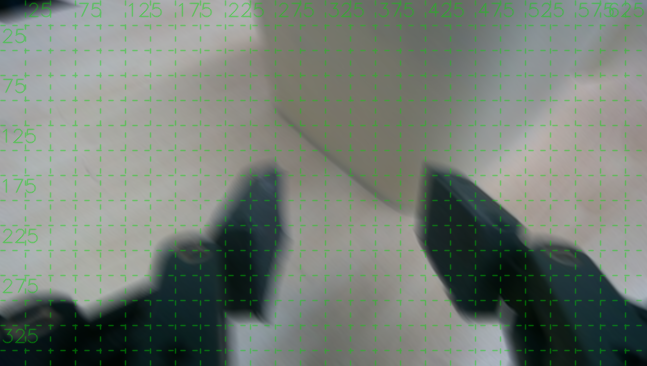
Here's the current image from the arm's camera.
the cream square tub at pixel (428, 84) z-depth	4 inches
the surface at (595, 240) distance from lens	6 inches
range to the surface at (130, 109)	9 inches
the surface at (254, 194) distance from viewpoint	3 inches
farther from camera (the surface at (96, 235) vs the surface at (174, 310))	the surface at (96, 235)
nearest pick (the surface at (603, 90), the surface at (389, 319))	the surface at (389, 319)
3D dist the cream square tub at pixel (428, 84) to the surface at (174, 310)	4 inches
